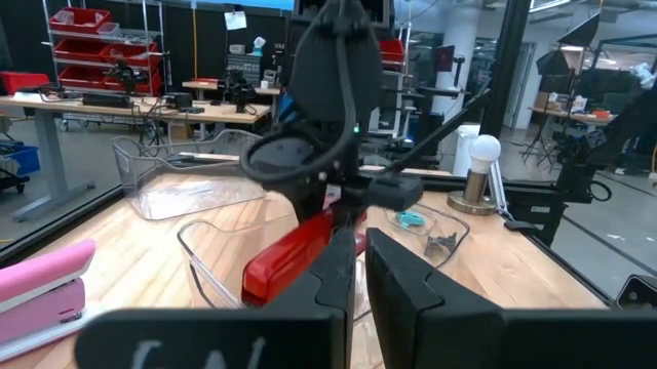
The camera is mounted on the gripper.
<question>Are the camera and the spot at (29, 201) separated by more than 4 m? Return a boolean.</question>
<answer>False</answer>
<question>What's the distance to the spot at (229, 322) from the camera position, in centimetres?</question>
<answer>About 4 cm from the camera.</answer>
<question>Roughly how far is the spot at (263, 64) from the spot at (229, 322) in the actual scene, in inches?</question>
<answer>Best guess: 189 in.</answer>
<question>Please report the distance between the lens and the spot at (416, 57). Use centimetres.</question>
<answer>It's about 404 cm away.</answer>
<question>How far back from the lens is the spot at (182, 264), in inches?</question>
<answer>17 in or so.</answer>
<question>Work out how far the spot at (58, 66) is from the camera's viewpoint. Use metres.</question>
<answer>Maybe 3.71 m.</answer>
